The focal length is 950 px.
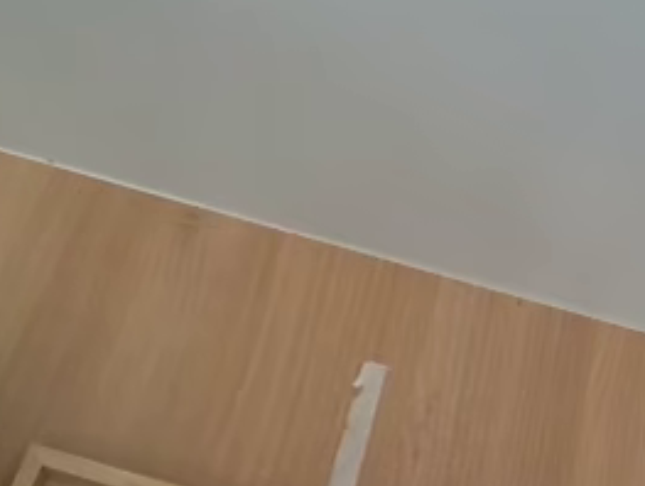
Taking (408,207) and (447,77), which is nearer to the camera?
(447,77)

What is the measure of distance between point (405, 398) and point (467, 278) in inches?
2.94

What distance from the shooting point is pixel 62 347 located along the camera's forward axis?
451 mm

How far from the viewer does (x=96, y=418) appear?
43.3 centimetres

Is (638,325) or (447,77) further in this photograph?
(638,325)

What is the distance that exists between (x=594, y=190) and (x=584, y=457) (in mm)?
129

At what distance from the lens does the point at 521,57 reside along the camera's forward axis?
355mm

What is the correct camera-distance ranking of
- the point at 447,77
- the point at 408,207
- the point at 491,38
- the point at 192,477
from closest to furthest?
the point at 491,38, the point at 447,77, the point at 192,477, the point at 408,207

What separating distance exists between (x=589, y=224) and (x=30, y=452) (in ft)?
0.85

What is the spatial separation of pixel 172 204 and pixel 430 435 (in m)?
0.18

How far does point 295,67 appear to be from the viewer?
0.40 metres

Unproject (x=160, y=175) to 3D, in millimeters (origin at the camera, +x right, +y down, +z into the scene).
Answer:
(-79, -32, 488)

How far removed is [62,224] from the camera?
48.7 cm

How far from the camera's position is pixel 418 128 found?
402 mm

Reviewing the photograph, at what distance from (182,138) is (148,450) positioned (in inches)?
5.69

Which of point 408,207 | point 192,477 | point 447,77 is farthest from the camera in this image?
point 408,207

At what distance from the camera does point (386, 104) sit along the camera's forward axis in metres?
0.40

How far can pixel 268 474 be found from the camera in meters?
0.42

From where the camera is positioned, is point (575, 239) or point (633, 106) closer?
point (633, 106)

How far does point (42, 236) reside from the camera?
0.48 meters

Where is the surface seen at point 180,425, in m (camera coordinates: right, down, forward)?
(-0.065, 0.084, 0.433)

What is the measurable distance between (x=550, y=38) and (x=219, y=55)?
0.14 meters

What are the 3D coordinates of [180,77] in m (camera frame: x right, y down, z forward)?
(-0.059, -0.069, 0.420)
